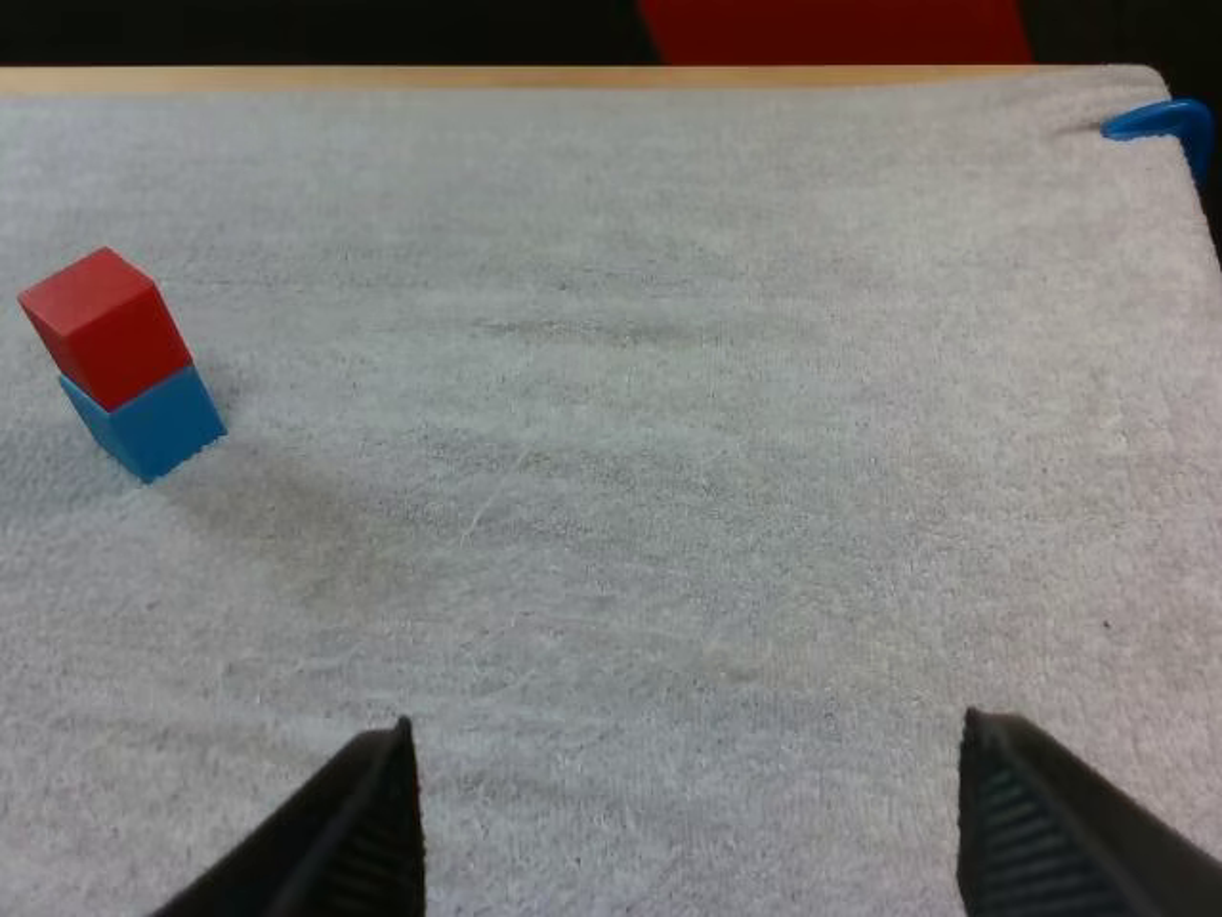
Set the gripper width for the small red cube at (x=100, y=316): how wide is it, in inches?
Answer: 1.8 in.
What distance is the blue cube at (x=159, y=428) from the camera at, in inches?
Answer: 18.8 in.
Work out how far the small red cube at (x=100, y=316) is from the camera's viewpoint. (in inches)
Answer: 17.3 in.
